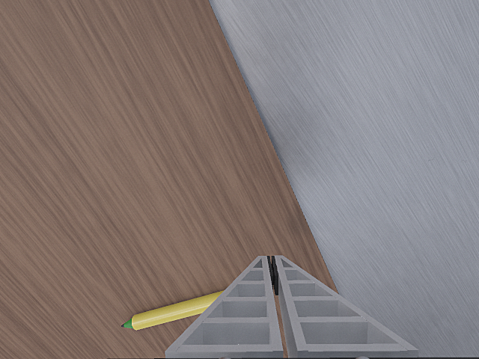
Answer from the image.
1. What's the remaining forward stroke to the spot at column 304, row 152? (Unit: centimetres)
approx. 1.5 centimetres
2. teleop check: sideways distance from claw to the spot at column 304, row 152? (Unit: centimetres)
right 1.8 centimetres
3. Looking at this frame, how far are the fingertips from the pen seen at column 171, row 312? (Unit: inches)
approx. 3.5 inches
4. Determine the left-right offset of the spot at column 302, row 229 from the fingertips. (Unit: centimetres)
right 2.0 centimetres
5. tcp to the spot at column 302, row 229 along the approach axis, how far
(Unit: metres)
approx. 0.025 metres
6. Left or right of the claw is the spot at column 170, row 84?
left
